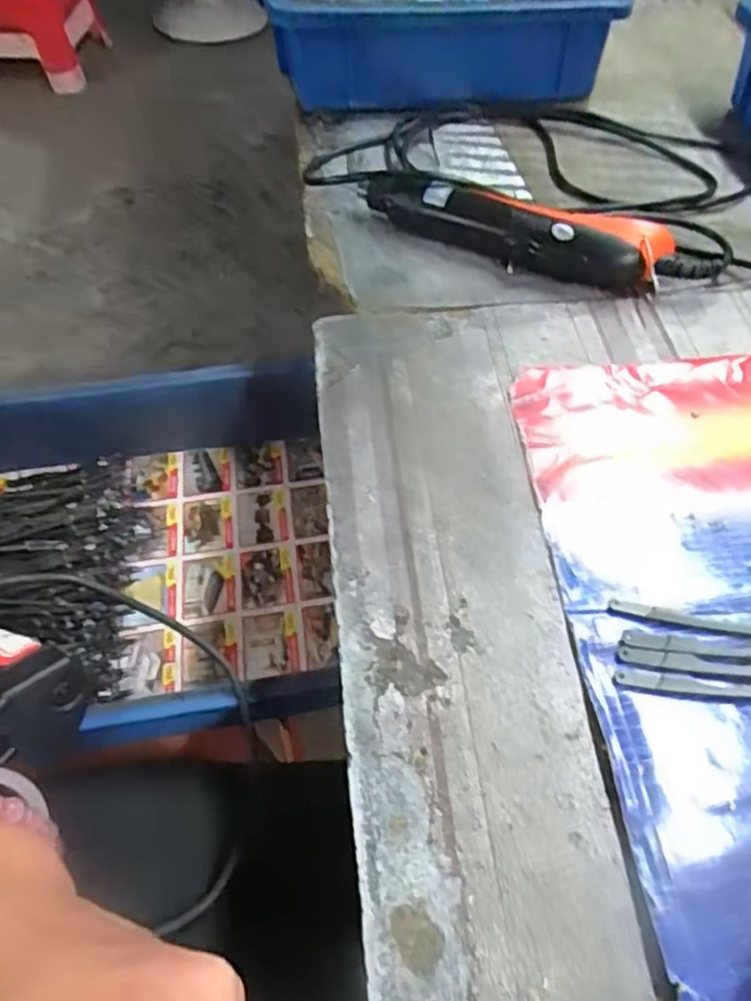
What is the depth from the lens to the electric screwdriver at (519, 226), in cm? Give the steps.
Opposite edges: (363, 195), (672, 260)
Physical size across the line of sight ≈ 20.8 cm
Apparent size = √((672 - 363)² + (260 - 195)²) = 316 px
Focal length ≈ 690 px
Depth = focal length × physical size / apparent size = 690 × 20.8 / 316 = 45.4 cm
